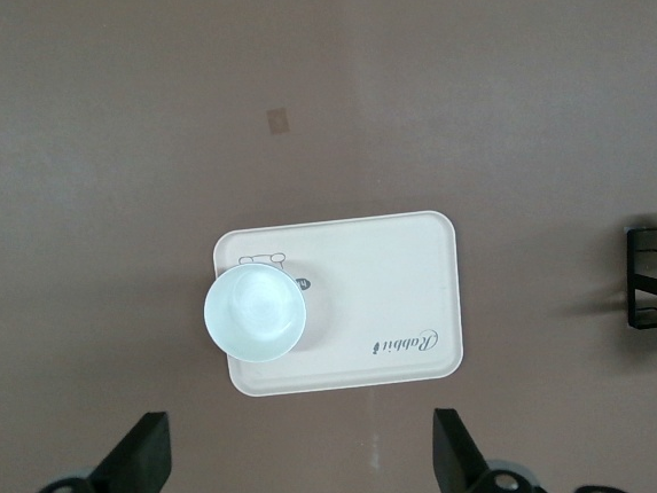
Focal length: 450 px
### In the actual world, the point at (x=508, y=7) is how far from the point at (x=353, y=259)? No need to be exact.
The straight-line distance between the point at (x=508, y=7) and the point at (x=353, y=259) is 358mm.

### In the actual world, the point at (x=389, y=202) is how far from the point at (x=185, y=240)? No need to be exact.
The straight-line distance between the point at (x=389, y=202) and the point at (x=185, y=240) is 264mm.

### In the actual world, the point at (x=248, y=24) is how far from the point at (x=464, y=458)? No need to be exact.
The straight-line distance between the point at (x=248, y=24) and the point at (x=464, y=458) is 546mm.

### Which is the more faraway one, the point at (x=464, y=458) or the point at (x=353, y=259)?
Between the point at (x=464, y=458) and the point at (x=353, y=259), the more distant from the lens is the point at (x=353, y=259).

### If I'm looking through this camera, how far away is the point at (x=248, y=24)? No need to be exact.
In this image, the depth of the point at (x=248, y=24) is roughly 536mm.

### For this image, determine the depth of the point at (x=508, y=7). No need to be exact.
The point at (x=508, y=7) lies at roughly 532mm from the camera.

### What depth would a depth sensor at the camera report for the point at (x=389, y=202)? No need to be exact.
Looking through the camera, the point at (x=389, y=202) is about 560mm away.

